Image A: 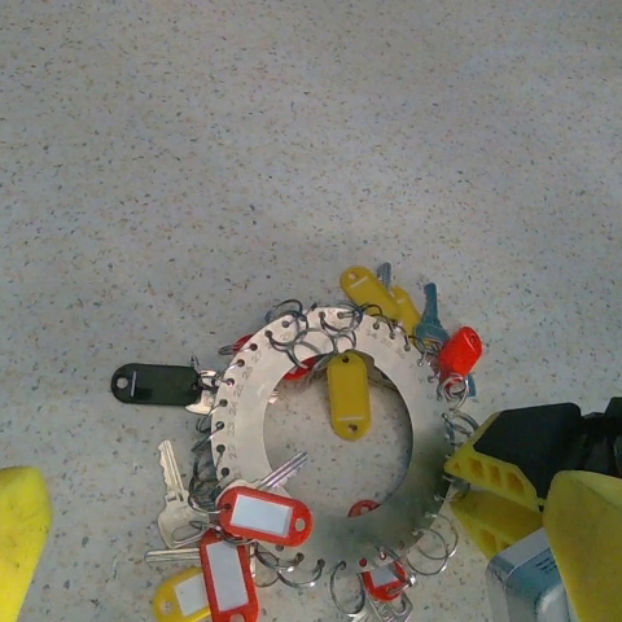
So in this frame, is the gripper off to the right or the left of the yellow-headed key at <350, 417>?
Left
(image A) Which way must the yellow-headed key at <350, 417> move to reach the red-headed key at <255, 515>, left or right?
Left
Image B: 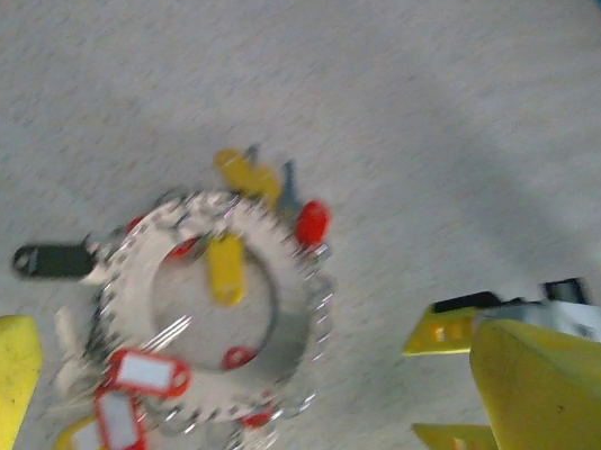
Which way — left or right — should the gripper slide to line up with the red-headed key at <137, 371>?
Left
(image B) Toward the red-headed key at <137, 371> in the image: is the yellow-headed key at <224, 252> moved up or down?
Down
